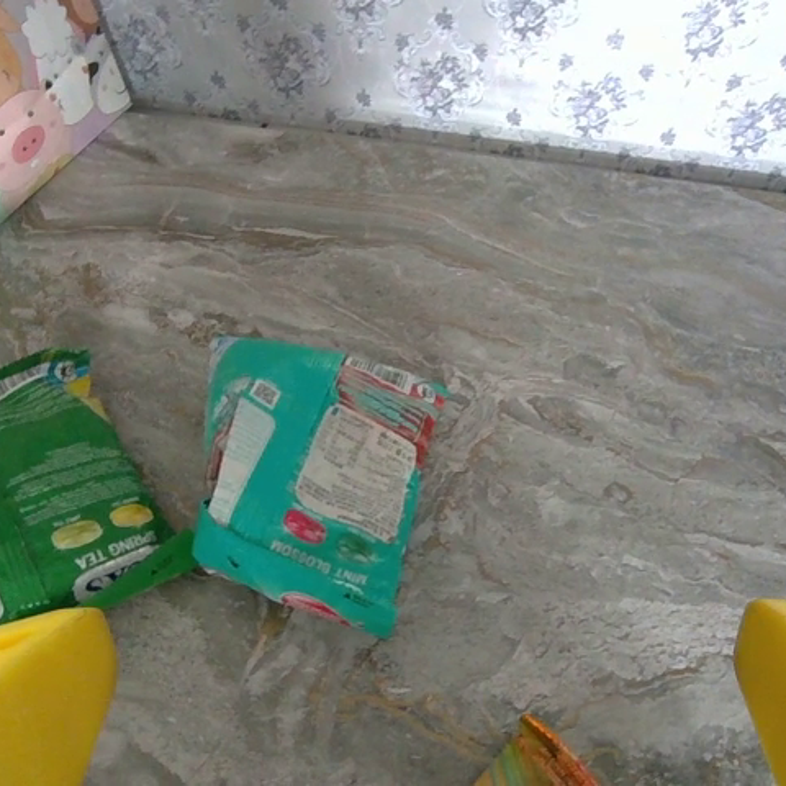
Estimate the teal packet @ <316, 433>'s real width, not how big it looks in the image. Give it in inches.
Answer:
3.8 inches
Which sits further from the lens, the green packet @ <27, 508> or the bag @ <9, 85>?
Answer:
The bag
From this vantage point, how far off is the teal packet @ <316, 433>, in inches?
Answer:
11.4 inches
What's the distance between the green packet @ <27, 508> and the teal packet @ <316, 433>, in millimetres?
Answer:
123 millimetres
